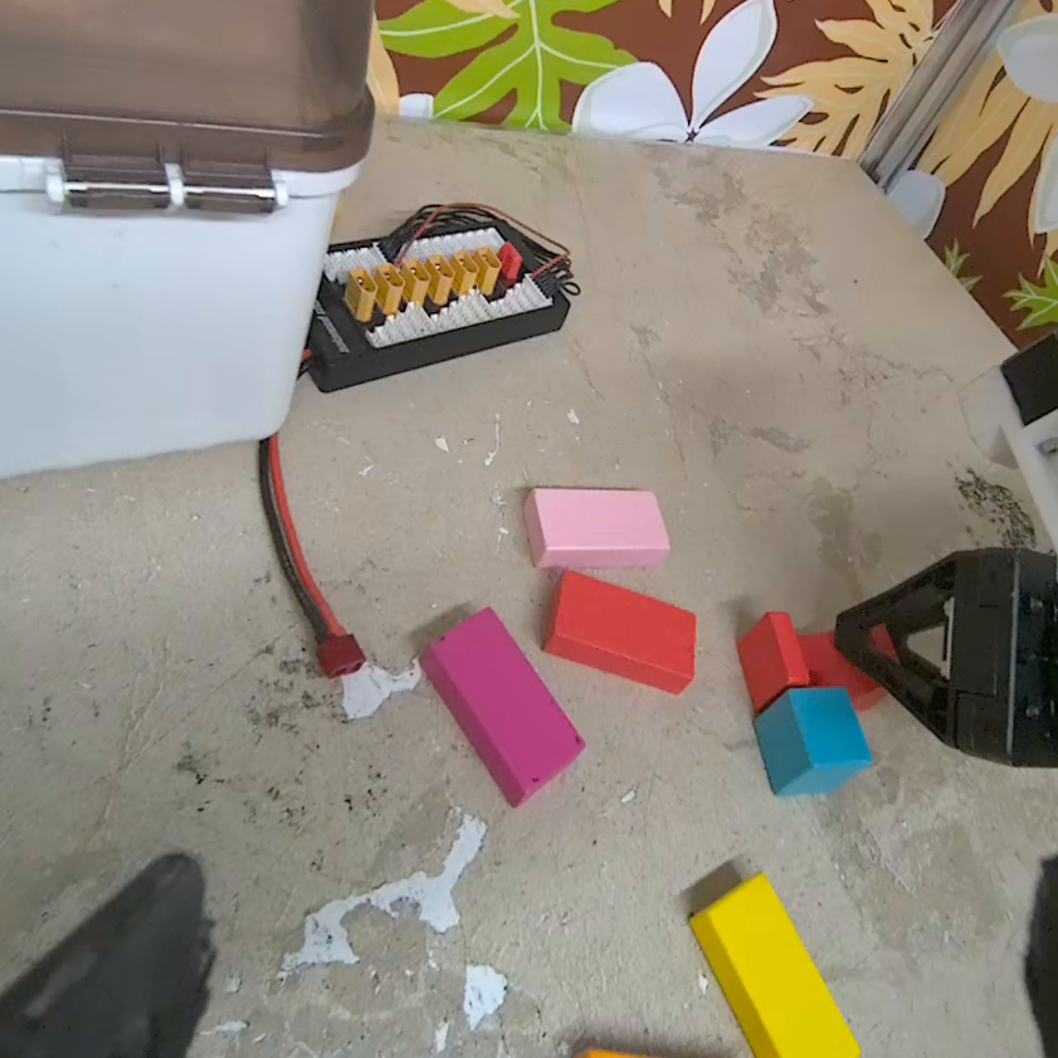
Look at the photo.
- Tap the blue cube seen at (814, 749) on its side farthest from the pink bar seen at (503, 707). Does it scoot right or left as the camera sees it?
(A) left
(B) right
- A
- If the blue cube seen at (814, 749) were dragged vertically to the bottom of the photo, would the bottom-left quarter contain it?
(A) no
(B) yes
- A
